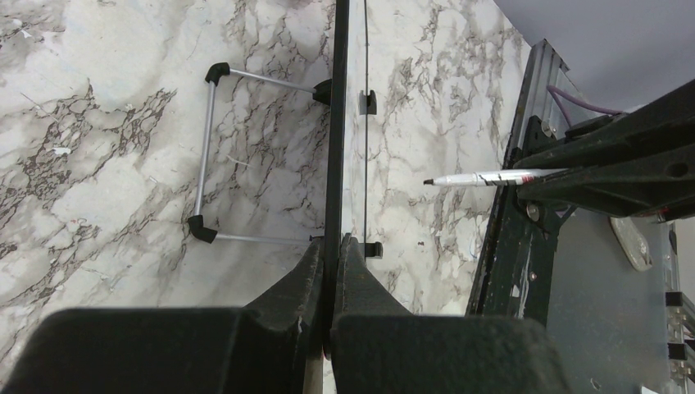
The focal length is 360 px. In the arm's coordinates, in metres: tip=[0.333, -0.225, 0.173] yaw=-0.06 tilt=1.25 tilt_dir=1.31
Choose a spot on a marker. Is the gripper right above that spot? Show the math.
Marker: pixel (507, 176)
Spot straight below the gripper: (236, 281)
Gap right in the picture ≈ 0.132 m
Gap up in the picture ≈ 0.060 m
Picture right, in the arm's axes = (cos(yaw), sin(yaw)) = (cos(-0.06), sin(-0.06)) = (0.998, -0.060)
Picture up, in the arm's axes = (-sin(yaw), cos(yaw)) = (0.060, 0.998)
Move = gap right × picture right + gap up × picture up = 0.132 × (0.998, -0.060) + 0.060 × (0.060, 0.998) = (0.135, 0.052) m
New position = tip + move = (0.333, -0.225) + (0.135, 0.052) = (0.468, -0.173) m
Distance to move = √(0.135² + 0.052²) = 0.145 m
Lined up (within 0.02 m)? 0.145 ≥ 0.02, so no
